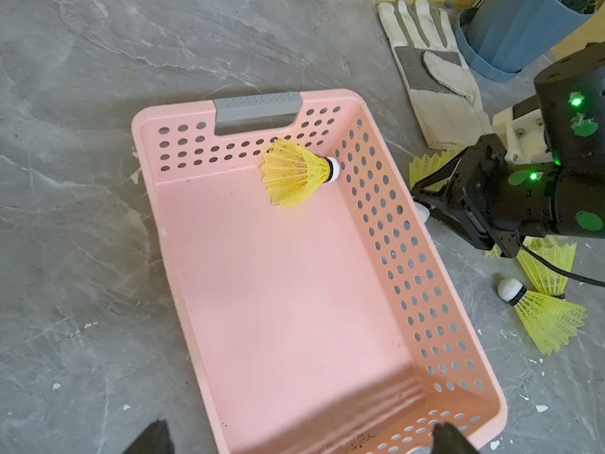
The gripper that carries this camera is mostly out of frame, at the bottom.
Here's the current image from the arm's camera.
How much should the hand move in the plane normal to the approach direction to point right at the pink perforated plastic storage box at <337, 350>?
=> right by 3.9 cm, then down by 14.9 cm
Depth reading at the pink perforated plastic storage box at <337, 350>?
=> approximately 33.3 cm
